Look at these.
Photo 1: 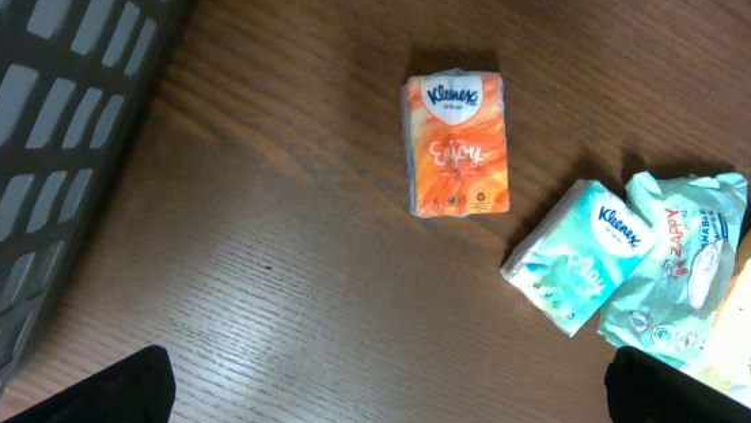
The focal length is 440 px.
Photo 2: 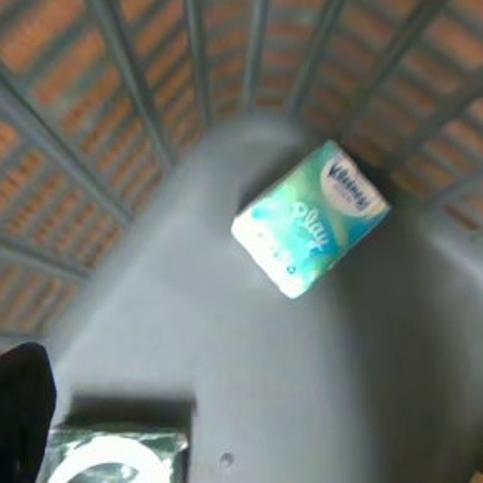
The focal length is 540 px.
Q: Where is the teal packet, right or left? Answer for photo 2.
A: right
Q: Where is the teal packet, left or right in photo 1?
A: right
